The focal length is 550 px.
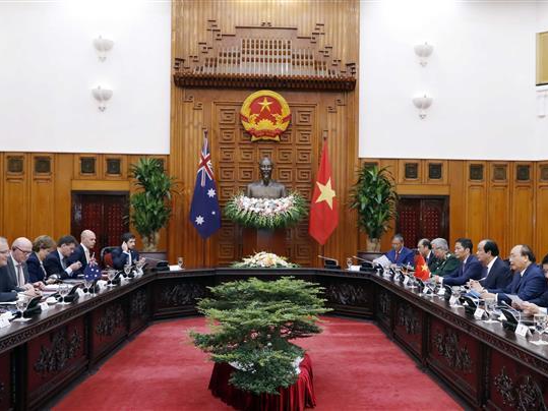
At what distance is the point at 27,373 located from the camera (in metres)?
3.57

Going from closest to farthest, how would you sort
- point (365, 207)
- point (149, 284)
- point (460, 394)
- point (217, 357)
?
point (217, 357)
point (460, 394)
point (149, 284)
point (365, 207)

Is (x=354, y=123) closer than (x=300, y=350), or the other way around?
(x=300, y=350)

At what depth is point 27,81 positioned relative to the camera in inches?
389

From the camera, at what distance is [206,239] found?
10011 mm

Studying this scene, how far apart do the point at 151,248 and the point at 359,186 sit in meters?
3.79

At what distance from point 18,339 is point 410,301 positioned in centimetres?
372

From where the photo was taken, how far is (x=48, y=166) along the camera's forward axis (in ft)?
32.6

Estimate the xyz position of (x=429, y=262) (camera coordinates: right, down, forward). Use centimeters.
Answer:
(210, 78, 749)

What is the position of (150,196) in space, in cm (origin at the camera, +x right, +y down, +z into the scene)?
(-209, -15, 923)

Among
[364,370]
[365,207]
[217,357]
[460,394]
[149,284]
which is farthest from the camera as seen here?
[365,207]

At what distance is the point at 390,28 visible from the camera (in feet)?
34.3

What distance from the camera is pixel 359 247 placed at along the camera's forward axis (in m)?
10.3

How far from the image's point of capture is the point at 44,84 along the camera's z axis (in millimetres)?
9919

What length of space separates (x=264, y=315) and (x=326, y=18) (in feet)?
26.1

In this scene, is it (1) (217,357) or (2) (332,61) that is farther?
(2) (332,61)

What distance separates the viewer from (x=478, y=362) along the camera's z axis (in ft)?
12.7

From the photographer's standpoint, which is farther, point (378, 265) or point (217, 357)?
point (378, 265)

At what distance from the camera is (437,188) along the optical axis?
10.5m

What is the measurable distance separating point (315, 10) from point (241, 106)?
227 centimetres

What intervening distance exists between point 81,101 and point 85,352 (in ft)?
20.8

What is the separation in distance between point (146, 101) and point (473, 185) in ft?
20.8

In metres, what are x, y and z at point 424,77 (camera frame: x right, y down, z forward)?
(2.84, -2.42, 10.48)
